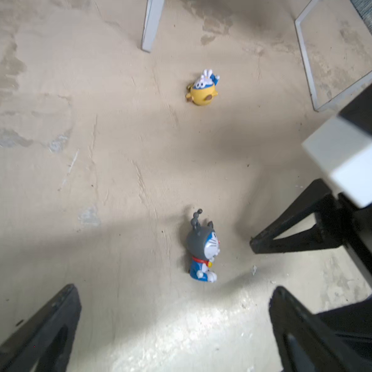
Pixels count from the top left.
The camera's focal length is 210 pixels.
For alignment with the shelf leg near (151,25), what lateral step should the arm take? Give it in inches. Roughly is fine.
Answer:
Left by 1 inch
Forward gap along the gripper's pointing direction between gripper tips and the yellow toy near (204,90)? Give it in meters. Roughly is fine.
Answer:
0.19 meters
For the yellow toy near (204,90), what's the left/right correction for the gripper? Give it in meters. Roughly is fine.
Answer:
Right by 0.03 meters
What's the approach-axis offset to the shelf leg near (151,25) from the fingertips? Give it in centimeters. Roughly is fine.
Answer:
21 centimeters
